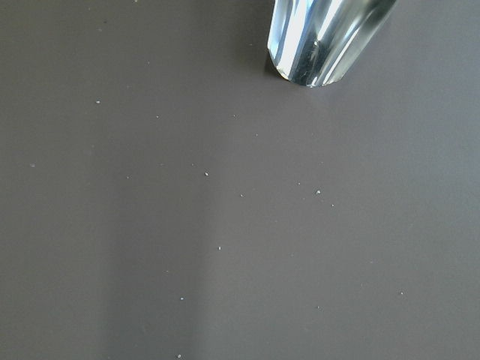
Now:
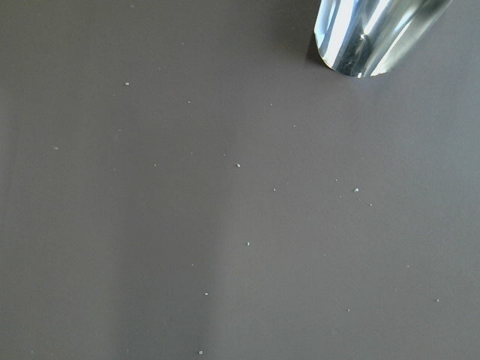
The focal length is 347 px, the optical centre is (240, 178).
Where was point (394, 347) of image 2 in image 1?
[363, 341]
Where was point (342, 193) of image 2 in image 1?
[305, 196]
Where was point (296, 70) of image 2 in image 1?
[256, 82]
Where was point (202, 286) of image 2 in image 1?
[177, 291]
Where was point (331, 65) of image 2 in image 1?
[286, 75]
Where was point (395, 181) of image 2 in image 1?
[354, 182]
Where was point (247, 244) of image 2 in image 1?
[219, 248]
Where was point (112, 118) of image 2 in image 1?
[85, 135]
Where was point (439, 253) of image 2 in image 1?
[400, 247]
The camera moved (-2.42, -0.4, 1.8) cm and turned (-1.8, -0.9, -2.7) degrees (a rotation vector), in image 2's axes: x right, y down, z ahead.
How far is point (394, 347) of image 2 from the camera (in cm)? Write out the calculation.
Match in image 1: (363, 341)
Lens distortion: small
With the camera's turn undone = (363, 341) rotated by (1.8, 0.9, 2.7) degrees = (360, 334)
Disparity in x = 360 - 394 = -34 px
Pixels from centre = 360 - 240 = 120 px
Depth = (focal length · move right - pixels from centre · move ahead) / disparity = (347 · (-2.42) - 120 · 1.8) / (-34) = (-839.74 - 216) / (-34) = -1055.74 / (-34) = 31.1 cm
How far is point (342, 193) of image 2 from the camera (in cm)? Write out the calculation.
Match in image 1: (305, 196)
Lens distortion: small
With the camera's turn undone = (305, 196) rotated by (1.8, 0.9, 2.7) degrees = (310, 188)
Disparity in x = 310 - 342 = -32 px
Pixels from centre = 310 - 240 = 70 px
Depth = (focal length · move right - pixels from centre · move ahead) / disparity = (347 · (-2.42) - 70 · 1.8) / (-32) = (-839.74 - 126) / (-32) = -965.74 / (-32) = 30.2 cm
